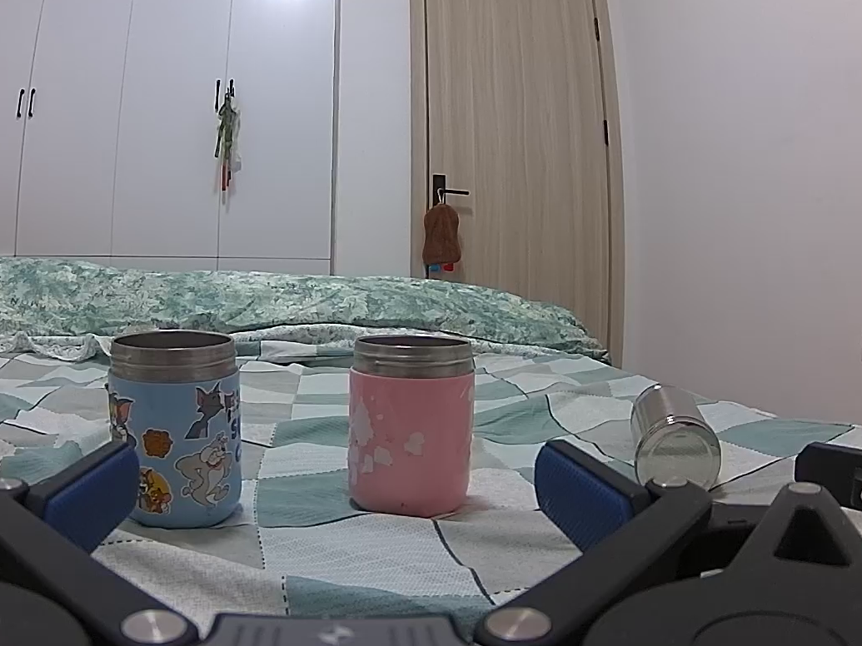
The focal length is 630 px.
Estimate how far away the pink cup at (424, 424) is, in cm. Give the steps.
True size ≈ 7.9 cm
Edges: (349, 423), (472, 426)
Size in pixels = sqrt((472 - 349)^2 + (426 - 423)^2) = 123 px
Depth = focal length * true size / size in pixels = 630 * 7.9 / 123 = 40.5 cm
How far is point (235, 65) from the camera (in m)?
2.372
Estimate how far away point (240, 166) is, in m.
2.369
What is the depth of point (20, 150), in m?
2.314
